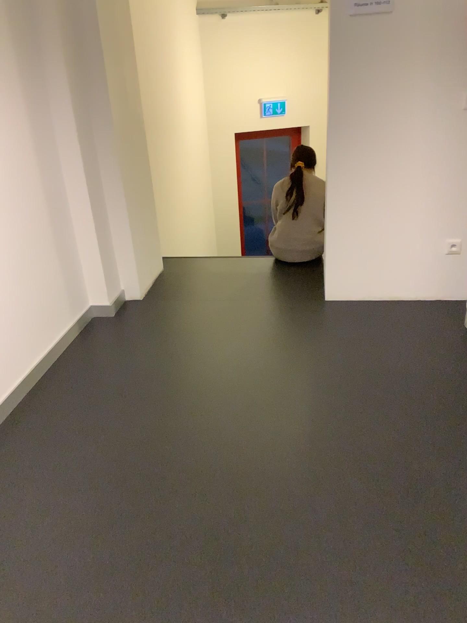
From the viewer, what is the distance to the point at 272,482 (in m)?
1.89

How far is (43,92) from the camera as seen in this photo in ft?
8.79

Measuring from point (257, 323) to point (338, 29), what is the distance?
162cm

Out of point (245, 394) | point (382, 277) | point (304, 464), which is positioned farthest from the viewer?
point (382, 277)

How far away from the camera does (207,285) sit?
3.66 meters

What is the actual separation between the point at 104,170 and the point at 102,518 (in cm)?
207

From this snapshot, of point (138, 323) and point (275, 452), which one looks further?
point (138, 323)

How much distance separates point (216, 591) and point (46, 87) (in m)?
2.47

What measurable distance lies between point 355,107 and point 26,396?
2257 mm

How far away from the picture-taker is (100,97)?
3.02 m

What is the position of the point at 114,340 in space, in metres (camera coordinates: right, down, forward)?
(-0.67, 0.21, 2.95)

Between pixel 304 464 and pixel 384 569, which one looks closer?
pixel 384 569

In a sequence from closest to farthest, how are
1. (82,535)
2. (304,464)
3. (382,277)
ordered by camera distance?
(82,535) < (304,464) < (382,277)

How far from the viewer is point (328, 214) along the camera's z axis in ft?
10.1

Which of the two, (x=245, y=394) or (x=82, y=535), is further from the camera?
(x=245, y=394)

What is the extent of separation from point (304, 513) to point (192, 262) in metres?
2.65

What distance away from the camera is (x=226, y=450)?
206 centimetres

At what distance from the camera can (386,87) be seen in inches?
108

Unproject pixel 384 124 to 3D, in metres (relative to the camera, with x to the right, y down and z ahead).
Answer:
(0.83, -0.98, 2.82)

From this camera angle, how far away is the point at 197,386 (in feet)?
8.16

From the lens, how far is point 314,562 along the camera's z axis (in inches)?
62.1

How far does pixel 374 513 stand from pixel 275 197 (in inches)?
104

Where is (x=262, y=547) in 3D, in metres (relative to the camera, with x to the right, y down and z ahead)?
(0.10, 0.77, 1.63)
